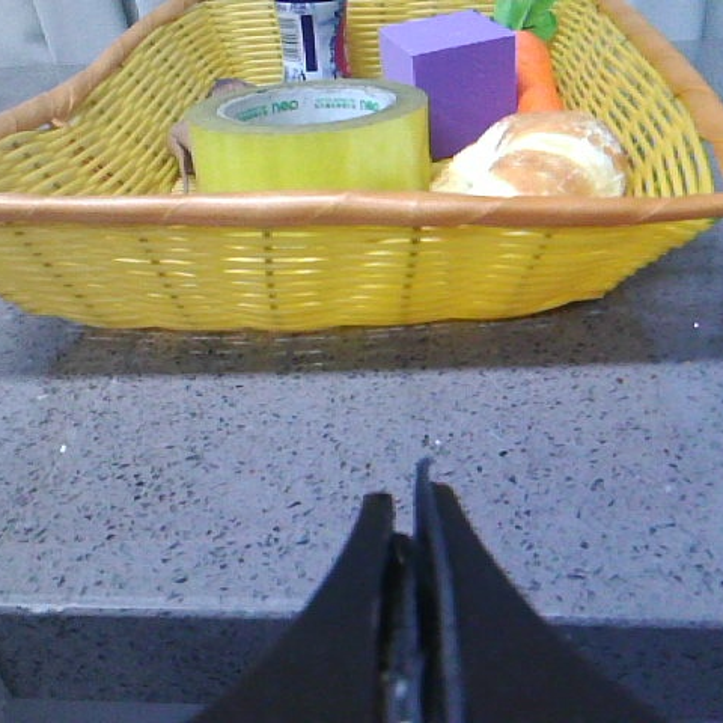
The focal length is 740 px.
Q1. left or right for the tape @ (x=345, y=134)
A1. left

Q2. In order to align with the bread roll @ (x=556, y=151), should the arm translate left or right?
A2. right

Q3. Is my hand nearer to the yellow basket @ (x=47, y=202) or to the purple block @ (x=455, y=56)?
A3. yellow basket

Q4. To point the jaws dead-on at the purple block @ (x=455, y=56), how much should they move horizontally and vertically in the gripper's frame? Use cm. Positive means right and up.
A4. (2.6, 7.5)

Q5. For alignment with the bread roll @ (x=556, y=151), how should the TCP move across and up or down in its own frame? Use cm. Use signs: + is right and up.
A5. (5.8, 4.0)

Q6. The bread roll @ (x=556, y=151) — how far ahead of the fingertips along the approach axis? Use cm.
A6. 20.0

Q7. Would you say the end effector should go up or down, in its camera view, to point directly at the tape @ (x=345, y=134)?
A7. up

